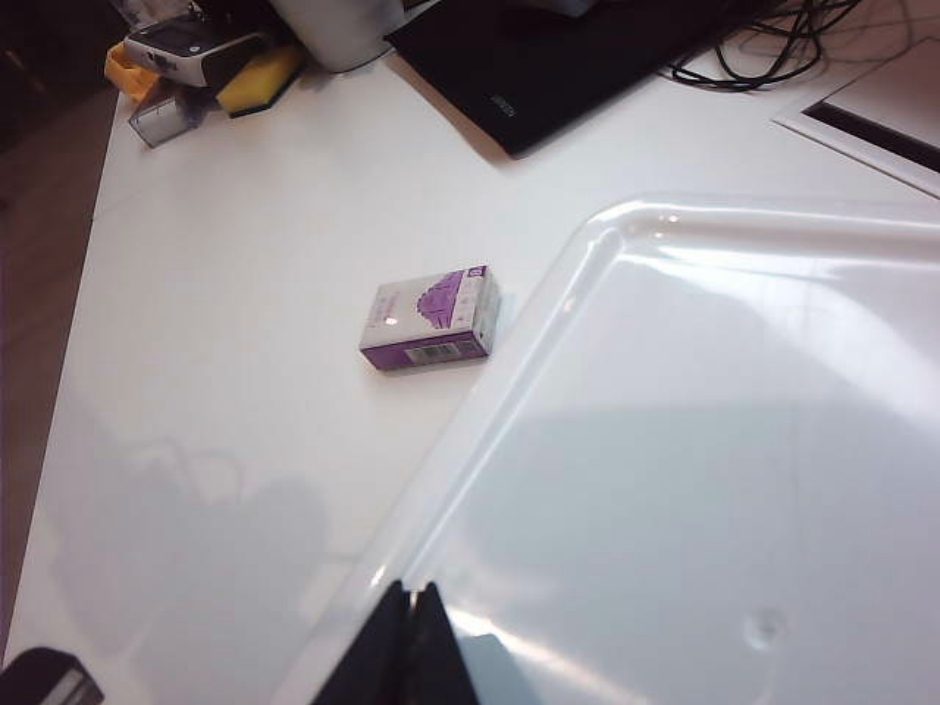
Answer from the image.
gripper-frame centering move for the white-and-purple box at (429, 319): 2 centimetres left and 10 centimetres down
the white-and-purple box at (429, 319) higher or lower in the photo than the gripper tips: higher
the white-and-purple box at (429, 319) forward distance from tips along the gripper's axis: 27 centimetres
